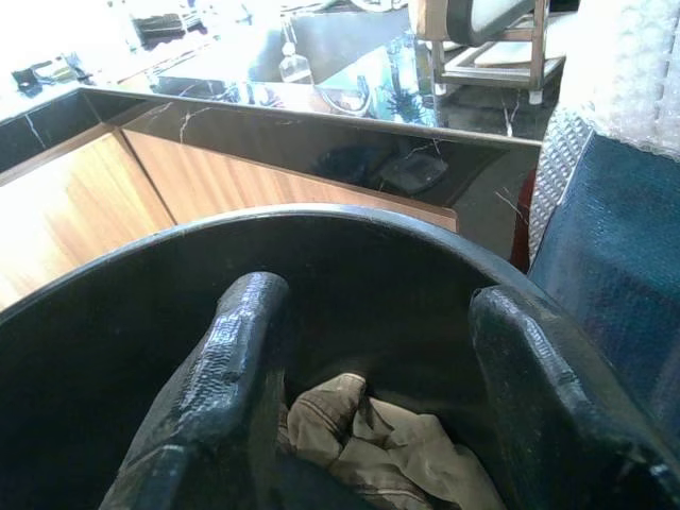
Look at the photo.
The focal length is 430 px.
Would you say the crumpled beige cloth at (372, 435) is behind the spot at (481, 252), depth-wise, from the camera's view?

yes

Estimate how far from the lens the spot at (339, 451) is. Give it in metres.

0.247

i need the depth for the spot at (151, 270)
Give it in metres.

0.209

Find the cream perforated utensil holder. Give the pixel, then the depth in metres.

not visible

